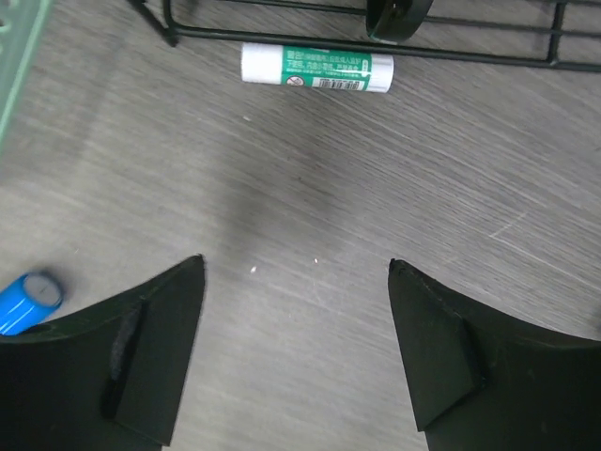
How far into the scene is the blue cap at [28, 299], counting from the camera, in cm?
20.0

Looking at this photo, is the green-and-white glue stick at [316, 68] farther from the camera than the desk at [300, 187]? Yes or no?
no

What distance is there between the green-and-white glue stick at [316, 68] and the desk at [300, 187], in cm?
6.7

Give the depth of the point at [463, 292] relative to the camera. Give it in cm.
24.3

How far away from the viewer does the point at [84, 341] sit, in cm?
6.9

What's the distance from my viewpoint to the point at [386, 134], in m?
0.219

